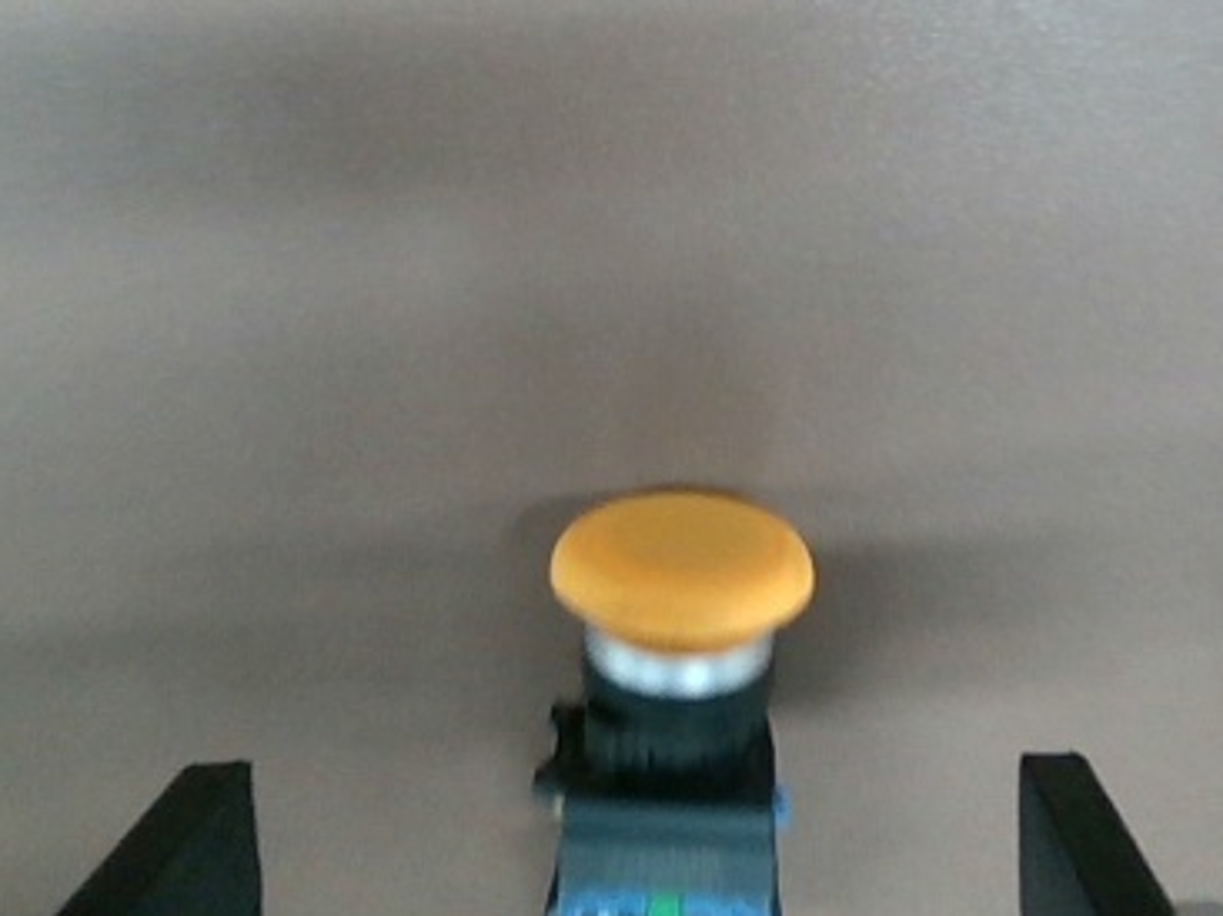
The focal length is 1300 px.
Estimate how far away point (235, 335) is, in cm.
20.9
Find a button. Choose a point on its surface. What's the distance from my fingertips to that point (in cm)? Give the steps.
Where the fingertips would meet: pixel (638, 780), depth ~ 16.4 cm
Button: pixel (669, 793), depth ~ 20.1 cm
Forward = object depth - fingertip depth = 20.1 - 16.4 = 3.7 cm
Right of the fingertips ~ 0.3 cm
Down from the fingertips ~ 1.6 cm
Total distance = sqrt(forward**2 + right**2 + down**2) = sqrt(3.7**2 + 0.3**2 + 1.6**2) = 4.0 cm
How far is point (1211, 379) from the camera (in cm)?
21.2
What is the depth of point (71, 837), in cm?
22.9
